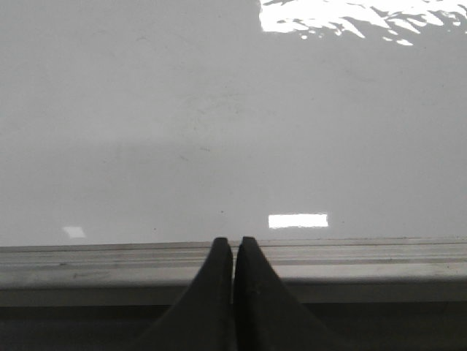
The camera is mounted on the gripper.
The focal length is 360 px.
Operator: Taking x to grow rightward, would the offset dx = x_object - x_centre for the grey rail at [350, 256] be negative or positive?
Robot: positive
Operator: If a rail moved the gripper sideways until it reached the grey rail at [350, 256], would it carry the gripper right or left in the camera image?
Robot: right
